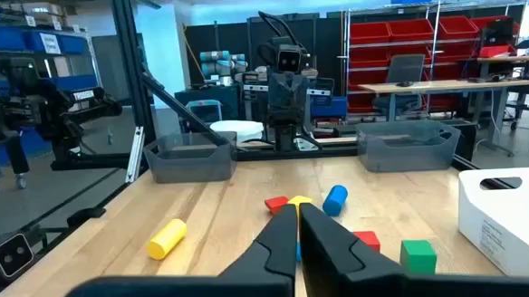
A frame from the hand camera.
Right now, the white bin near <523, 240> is 31 centimetres from the gripper tips.
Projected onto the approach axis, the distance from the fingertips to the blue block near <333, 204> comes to 32 centimetres.
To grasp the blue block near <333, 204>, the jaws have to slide right.
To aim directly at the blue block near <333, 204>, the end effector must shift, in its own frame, down.
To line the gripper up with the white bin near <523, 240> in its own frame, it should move 25 centimetres right and 12 centimetres down.
